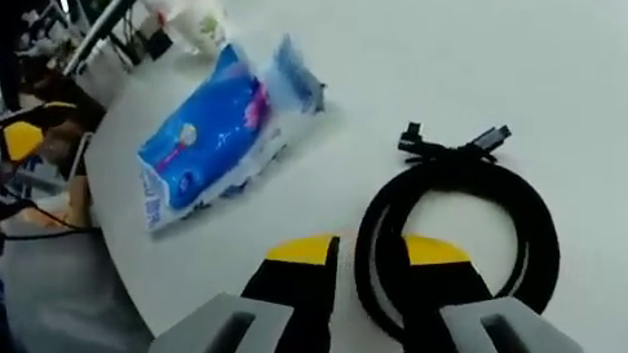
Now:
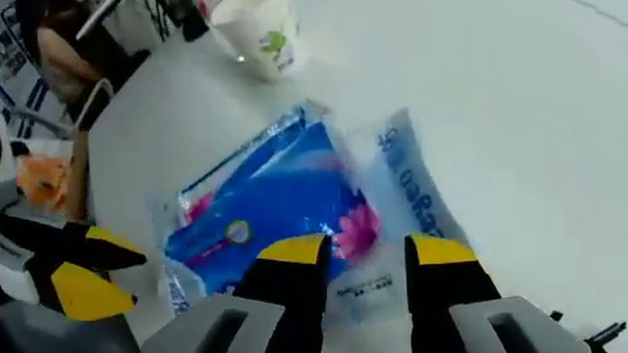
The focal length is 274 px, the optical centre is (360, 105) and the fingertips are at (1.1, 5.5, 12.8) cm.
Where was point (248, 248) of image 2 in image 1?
[198, 148]
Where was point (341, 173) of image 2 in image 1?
[247, 73]
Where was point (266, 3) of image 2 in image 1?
out of view
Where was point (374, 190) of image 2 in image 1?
[267, 80]
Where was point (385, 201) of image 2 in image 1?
[277, 89]
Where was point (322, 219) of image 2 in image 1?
[238, 110]
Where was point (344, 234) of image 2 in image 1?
[251, 113]
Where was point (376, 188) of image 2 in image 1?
[269, 80]
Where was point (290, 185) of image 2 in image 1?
[217, 94]
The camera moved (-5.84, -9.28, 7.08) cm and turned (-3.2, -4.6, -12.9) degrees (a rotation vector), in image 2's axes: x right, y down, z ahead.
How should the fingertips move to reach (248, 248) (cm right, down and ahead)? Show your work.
Same point in image 1: (198, 148)
Lens distortion: too large to triangulate
Depth ≈ 13.8 cm
Right of the camera ≈ -6.7 cm
Down from the camera ≈ 8.6 cm
From the fingertips = (right, down, depth) - fingertips = (-6.7, 8.6, 13.8) - (1.1, 5.5, 12.8) = (-7.8, 3.1, 1.0) cm
Between the fingers? no
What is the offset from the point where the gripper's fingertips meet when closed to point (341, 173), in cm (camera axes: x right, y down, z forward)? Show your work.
Same point in image 1: (247, 73)
Lens distortion: small
With the camera's turn undone = (247, 73) rotated by (3.2, 4.6, 12.9) degrees = (282, 37)
Disparity in y = 37 - 173 = -136 px
Pixels from centre = 37 - 105 = -68 px
Depth = (focal length × move down - pixels from centre × move ahead) / disparity = (274 × (-9.28) - (-68) × 7.08) / (-136) = (-2542.72 - (-481.44)) / (-136) = -2061.28 / (-136) = 15.2 cm
Right of the camera ≈ -1.1 cm
Down from the camera ≈ 3.9 cm
From the fingertips = (right, down, depth) - fingertips = (-1.1, 3.9, 15.2) - (1.1, 5.5, 12.8) = (-2.2, -1.6, 2.4) cm
Between the fingers? no
